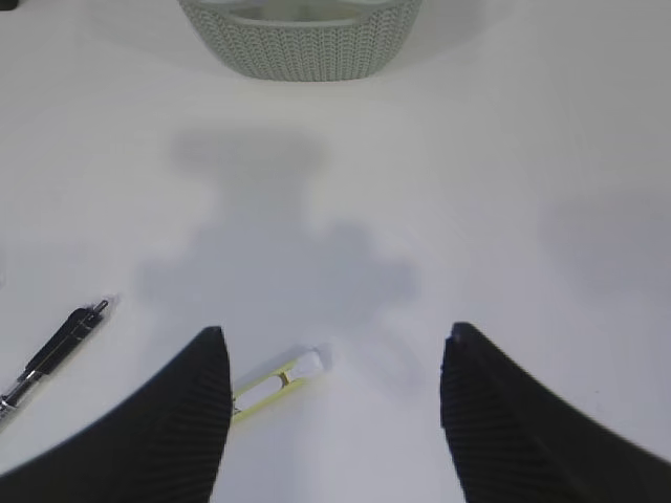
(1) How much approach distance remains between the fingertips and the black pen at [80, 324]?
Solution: 0.157 m
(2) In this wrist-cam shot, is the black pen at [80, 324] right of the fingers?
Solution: no
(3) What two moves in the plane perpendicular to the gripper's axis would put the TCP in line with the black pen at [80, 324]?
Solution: 0.144 m to the left and 0.101 m down
